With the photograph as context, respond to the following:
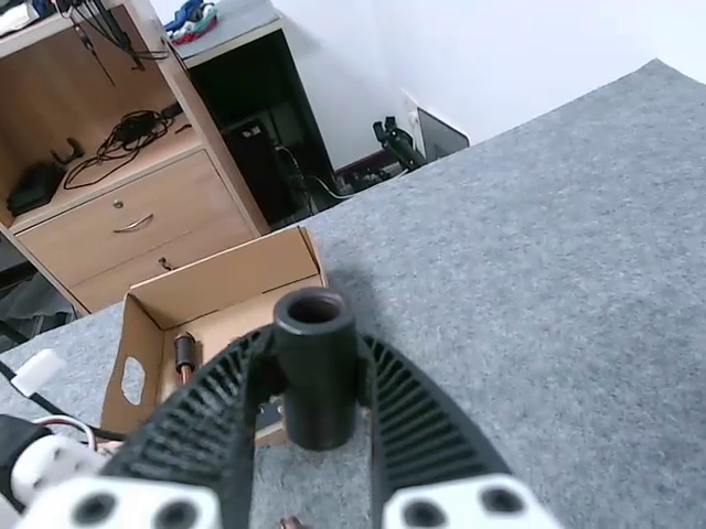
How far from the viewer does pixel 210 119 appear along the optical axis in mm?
1479

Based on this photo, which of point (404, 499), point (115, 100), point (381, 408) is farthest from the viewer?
point (115, 100)

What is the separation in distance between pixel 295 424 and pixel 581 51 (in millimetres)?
712

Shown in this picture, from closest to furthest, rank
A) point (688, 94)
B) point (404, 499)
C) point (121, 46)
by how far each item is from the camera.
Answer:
point (404, 499)
point (688, 94)
point (121, 46)

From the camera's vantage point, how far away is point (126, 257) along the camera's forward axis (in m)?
1.386

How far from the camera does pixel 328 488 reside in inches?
14.00

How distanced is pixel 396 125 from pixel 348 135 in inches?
6.90

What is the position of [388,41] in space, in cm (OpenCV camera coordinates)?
(11.9, -60.0, 138.5)

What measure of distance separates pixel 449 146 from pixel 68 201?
0.978 metres

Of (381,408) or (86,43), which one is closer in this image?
(381,408)

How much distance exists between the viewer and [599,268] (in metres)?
0.414

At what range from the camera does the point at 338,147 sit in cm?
174.1

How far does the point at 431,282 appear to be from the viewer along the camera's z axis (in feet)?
1.530

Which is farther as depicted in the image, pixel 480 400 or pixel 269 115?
pixel 269 115

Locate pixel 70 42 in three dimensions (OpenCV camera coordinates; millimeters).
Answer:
(-737, -579, 1342)

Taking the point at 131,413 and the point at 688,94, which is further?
the point at 688,94

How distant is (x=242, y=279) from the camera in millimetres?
512

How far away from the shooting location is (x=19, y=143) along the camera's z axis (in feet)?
4.800

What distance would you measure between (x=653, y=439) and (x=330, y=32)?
1.469 m

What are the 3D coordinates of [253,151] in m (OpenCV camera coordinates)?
(-0.300, -0.348, 1.626)

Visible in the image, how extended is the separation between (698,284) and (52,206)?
138.9 cm

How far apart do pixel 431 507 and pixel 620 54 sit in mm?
686

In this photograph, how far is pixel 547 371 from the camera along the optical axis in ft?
1.192
